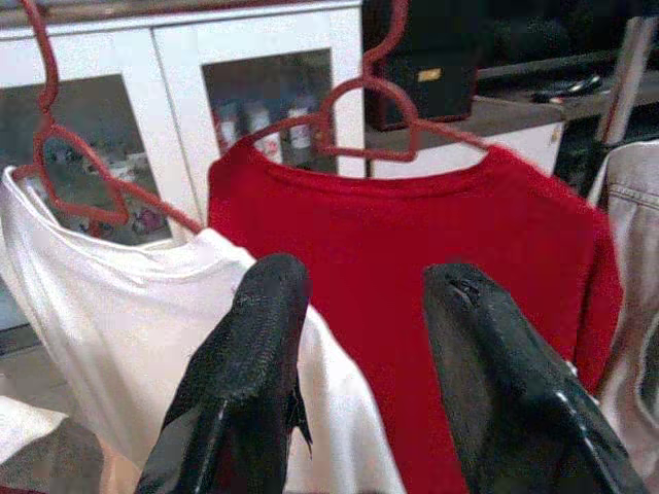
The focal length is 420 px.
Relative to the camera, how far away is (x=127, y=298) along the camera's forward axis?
309 millimetres

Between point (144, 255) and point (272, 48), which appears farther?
point (272, 48)

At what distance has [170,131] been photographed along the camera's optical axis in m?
0.75

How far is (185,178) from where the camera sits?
0.81m

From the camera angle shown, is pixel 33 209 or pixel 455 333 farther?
pixel 33 209

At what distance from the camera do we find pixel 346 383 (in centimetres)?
24.7

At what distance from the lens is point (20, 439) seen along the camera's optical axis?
0.20m

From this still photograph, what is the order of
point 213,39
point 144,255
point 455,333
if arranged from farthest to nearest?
point 213,39, point 144,255, point 455,333

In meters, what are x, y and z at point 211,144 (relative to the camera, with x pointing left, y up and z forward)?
(0.232, 0.199, 0.797)

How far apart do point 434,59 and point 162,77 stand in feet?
1.85

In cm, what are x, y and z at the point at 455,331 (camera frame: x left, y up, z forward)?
(-2.3, -1.5, 7.7)

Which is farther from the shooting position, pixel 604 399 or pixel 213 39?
pixel 213 39

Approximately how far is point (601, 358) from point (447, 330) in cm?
33.4

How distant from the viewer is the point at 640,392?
36.5cm

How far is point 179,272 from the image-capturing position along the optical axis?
268 mm

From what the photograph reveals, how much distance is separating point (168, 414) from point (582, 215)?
1.053 feet

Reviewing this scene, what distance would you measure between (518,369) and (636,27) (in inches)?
18.18

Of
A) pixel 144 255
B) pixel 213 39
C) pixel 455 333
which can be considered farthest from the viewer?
pixel 213 39

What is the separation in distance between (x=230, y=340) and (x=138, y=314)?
281 millimetres

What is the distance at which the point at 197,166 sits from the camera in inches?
31.63

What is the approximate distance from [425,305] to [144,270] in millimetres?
234

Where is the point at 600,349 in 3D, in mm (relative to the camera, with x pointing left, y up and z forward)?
(-217, -81, 339)

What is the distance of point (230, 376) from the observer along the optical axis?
6.0 centimetres
